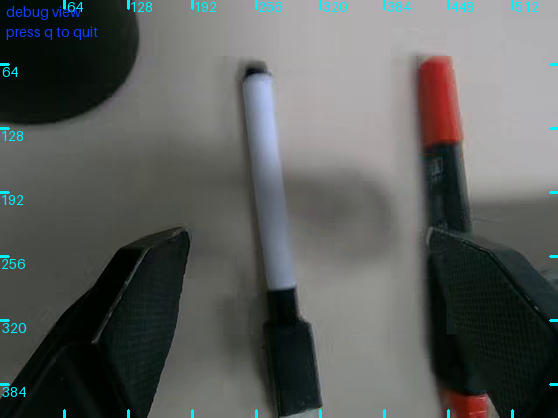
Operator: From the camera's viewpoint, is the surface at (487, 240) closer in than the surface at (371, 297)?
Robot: yes
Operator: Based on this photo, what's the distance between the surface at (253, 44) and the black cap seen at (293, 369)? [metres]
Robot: 0.107 meters
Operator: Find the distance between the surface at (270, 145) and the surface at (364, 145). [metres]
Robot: 0.036 meters
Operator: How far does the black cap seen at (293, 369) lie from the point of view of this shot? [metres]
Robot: 0.098 meters
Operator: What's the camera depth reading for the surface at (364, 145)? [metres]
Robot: 0.124 meters
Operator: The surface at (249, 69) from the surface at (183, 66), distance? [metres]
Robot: 0.022 meters
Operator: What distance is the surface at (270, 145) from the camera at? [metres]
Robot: 0.112 meters
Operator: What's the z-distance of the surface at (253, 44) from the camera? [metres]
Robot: 0.120 meters
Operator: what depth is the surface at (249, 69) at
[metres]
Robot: 0.116 meters
